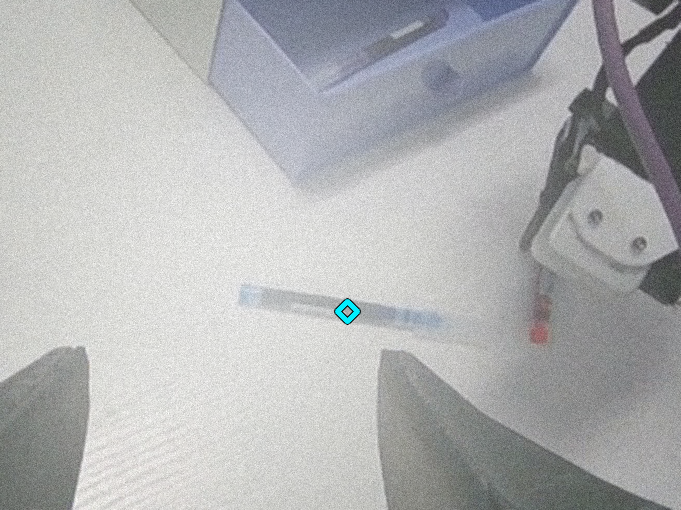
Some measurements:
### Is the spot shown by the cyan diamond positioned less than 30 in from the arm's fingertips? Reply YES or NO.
YES

